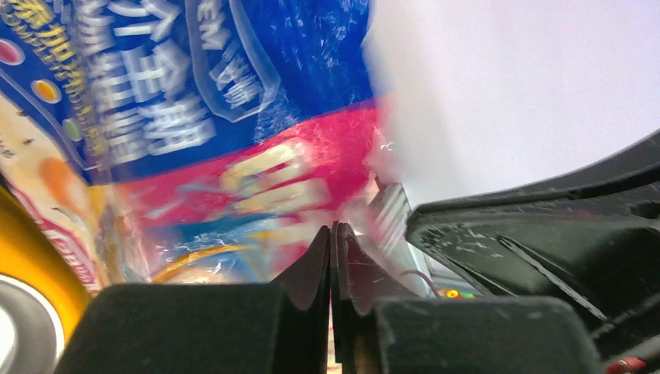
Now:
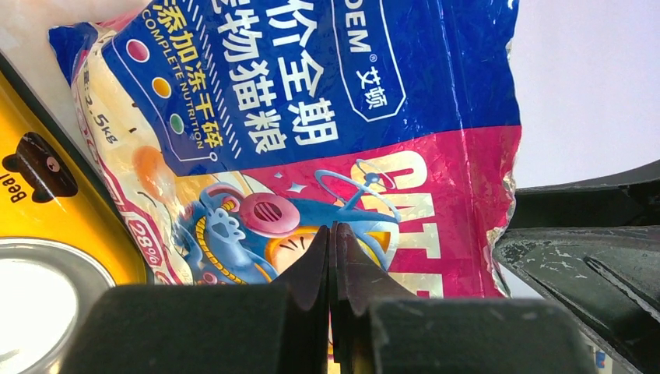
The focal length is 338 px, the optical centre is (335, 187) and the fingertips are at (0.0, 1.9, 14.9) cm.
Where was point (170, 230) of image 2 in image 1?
[94, 244]
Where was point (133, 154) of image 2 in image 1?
[37, 168]
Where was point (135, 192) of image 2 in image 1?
[49, 209]
